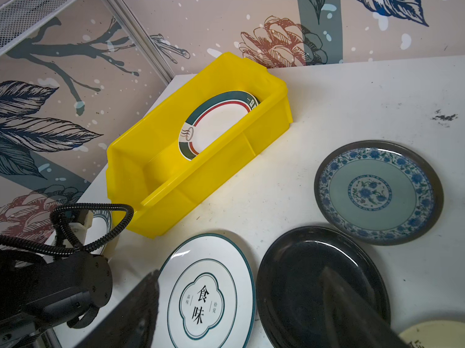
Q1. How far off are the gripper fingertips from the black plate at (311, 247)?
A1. 22 centimeters

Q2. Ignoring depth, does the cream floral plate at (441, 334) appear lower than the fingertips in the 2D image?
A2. yes

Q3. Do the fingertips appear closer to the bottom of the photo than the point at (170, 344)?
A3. no

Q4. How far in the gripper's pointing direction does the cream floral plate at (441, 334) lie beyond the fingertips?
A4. 5 centimeters

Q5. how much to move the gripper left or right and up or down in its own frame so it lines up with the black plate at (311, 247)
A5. right: 10 centimeters, then down: 14 centimeters

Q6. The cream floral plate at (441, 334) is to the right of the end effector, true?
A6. yes

